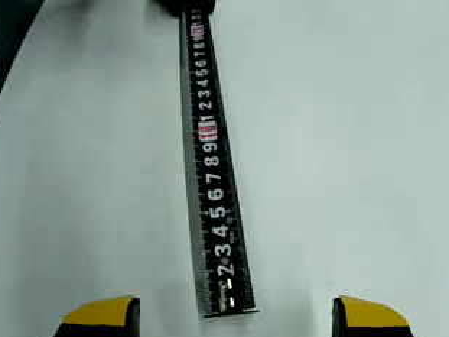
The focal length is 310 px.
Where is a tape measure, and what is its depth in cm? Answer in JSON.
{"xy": [218, 239], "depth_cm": 13.8}
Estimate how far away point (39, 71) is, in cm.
21.4
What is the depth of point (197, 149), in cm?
16.4
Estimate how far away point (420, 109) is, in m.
0.193
